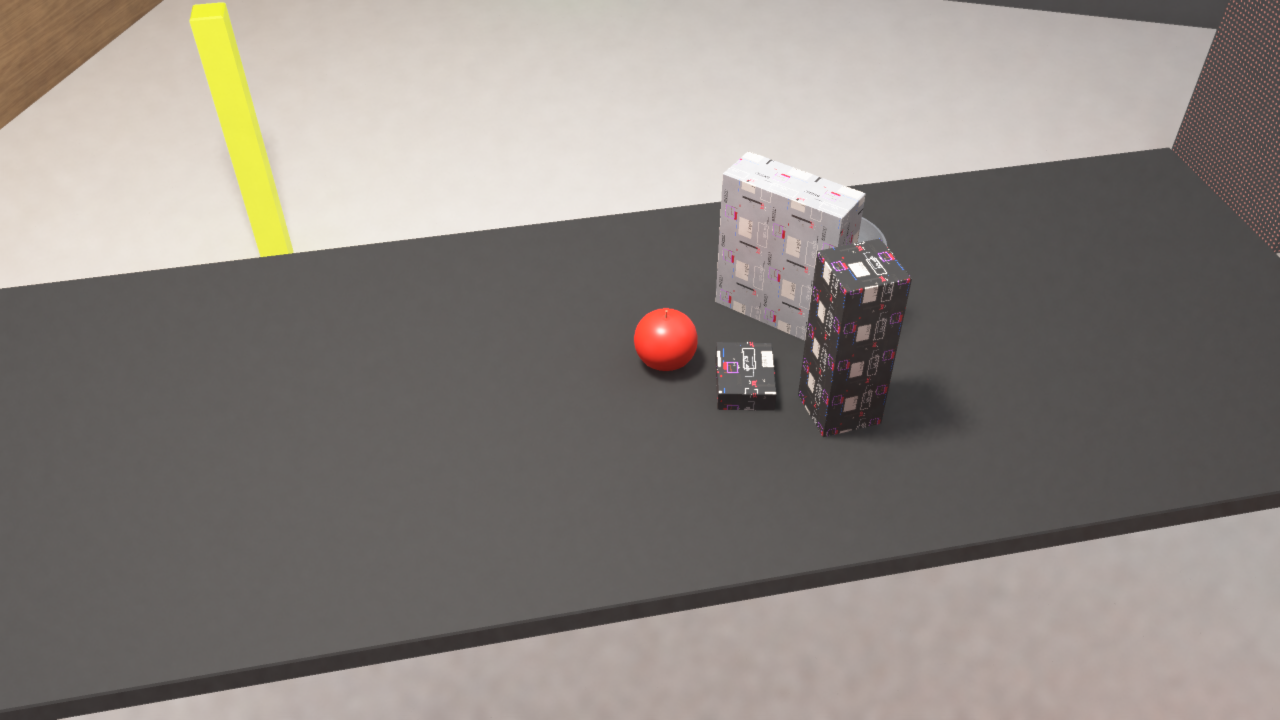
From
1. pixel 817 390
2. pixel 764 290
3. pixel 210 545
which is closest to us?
pixel 210 545

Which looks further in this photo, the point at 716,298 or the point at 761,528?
the point at 716,298

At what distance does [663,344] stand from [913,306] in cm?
34.5

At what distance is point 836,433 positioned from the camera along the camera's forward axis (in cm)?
122.4

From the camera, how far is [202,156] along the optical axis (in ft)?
10.52

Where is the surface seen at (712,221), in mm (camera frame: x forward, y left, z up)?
(1515, -99, 190)

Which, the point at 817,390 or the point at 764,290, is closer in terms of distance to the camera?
the point at 817,390

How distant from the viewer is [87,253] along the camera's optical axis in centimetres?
287.6

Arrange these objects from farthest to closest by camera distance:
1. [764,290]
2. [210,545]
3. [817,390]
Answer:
[764,290] → [817,390] → [210,545]

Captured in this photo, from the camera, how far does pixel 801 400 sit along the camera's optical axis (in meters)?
1.26

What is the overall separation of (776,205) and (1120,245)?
54.0 cm

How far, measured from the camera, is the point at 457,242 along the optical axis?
1483mm

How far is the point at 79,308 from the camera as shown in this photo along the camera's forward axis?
1.39 meters

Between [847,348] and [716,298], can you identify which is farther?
[716,298]

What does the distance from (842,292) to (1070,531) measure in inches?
13.61

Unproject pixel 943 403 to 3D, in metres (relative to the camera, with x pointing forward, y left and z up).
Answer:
(1.260, -0.346, -0.050)

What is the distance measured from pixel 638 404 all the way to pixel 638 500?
14.1 cm

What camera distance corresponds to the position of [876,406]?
1214 mm

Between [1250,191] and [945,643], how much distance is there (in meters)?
1.65

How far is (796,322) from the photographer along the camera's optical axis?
52.28 inches

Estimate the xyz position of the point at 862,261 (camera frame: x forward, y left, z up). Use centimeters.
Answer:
(111.4, -22.4, 9.9)

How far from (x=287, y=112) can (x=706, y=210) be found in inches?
88.83

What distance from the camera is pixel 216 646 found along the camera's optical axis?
1.03 metres
